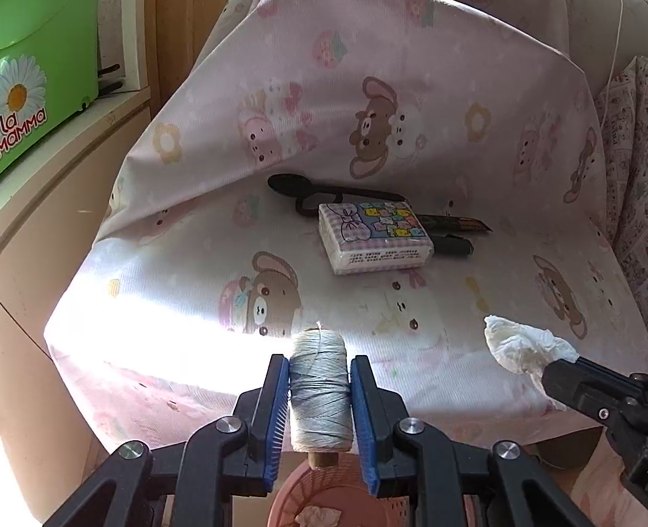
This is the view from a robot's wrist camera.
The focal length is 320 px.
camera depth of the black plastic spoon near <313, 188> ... 272 mm
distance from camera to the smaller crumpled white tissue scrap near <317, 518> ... 411 mm
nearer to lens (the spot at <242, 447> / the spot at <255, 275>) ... the spot at <242, 447>
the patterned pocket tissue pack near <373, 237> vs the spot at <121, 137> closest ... the patterned pocket tissue pack near <373, 237>
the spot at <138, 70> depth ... 415 mm
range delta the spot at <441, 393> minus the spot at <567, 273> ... -103 mm
